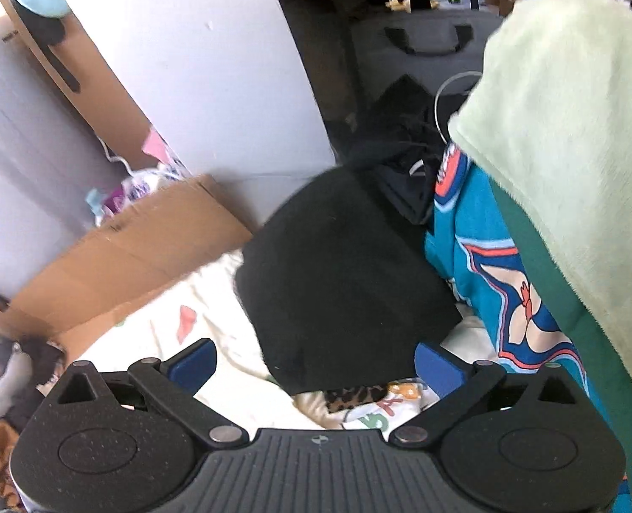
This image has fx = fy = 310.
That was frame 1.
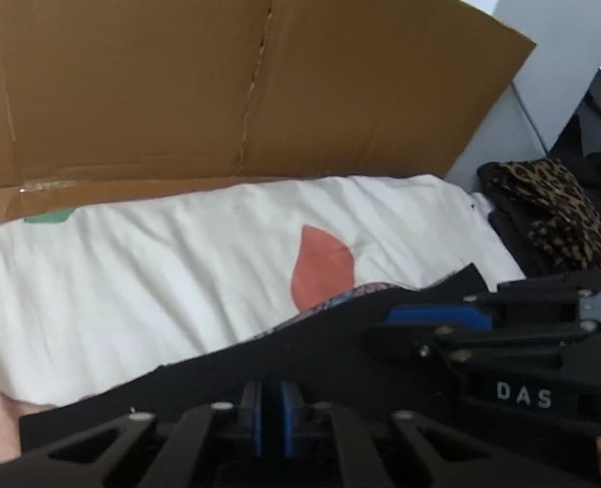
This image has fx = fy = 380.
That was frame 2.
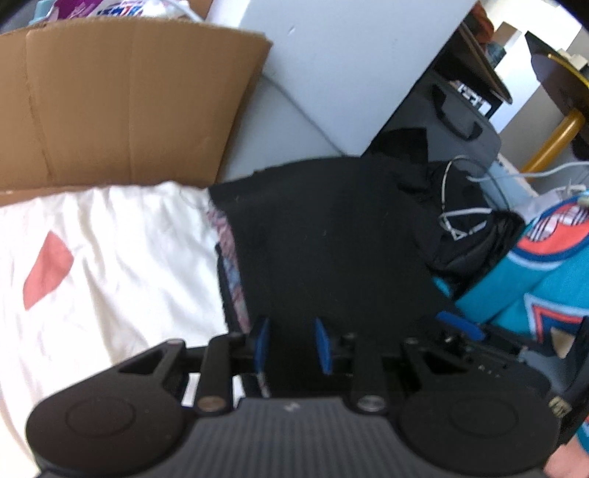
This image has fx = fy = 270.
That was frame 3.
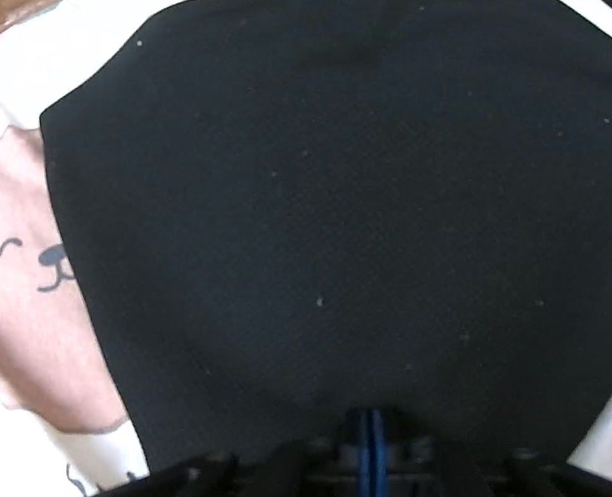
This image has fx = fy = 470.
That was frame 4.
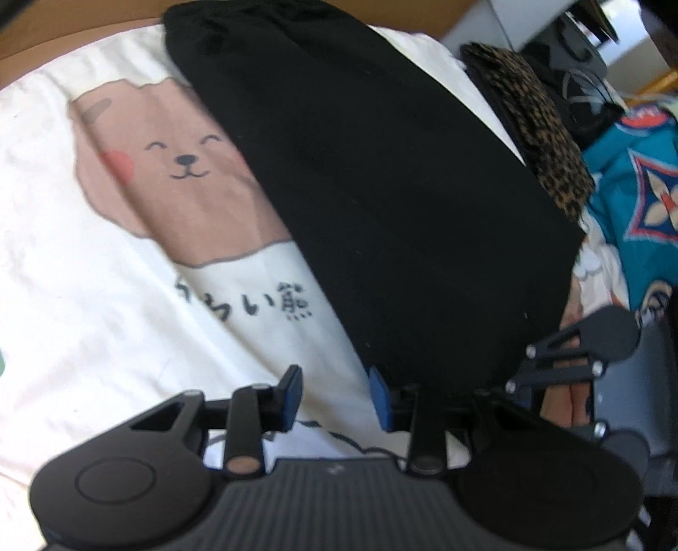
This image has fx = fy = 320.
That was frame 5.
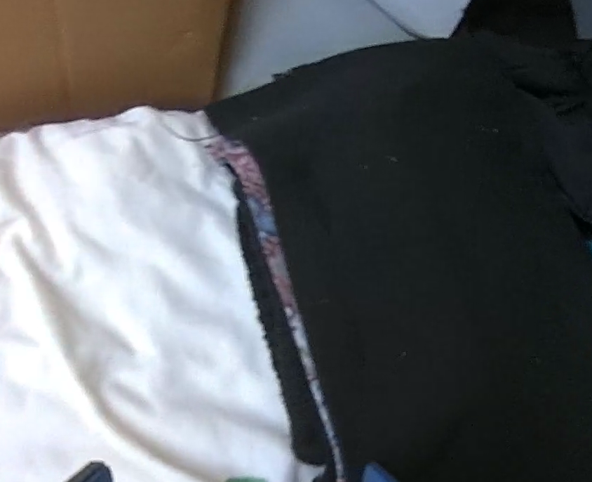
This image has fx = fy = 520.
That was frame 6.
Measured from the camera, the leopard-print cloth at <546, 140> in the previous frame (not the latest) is 347 mm away.
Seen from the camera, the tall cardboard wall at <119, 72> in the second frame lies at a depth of 218 mm.
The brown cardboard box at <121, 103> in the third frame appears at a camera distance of 192 mm.
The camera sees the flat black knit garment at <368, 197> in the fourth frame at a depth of 172 mm.
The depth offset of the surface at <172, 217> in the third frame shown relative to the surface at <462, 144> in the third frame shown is -236 mm.
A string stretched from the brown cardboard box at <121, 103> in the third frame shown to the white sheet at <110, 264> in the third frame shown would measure 158 mm.
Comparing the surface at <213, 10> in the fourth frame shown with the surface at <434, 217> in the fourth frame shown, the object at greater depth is the surface at <213, 10> in the fourth frame shown.
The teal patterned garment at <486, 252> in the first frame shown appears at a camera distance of 290 mm.
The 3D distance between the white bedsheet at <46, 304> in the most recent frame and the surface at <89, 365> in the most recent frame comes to 46 mm.
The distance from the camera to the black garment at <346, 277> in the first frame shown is 458 mm.
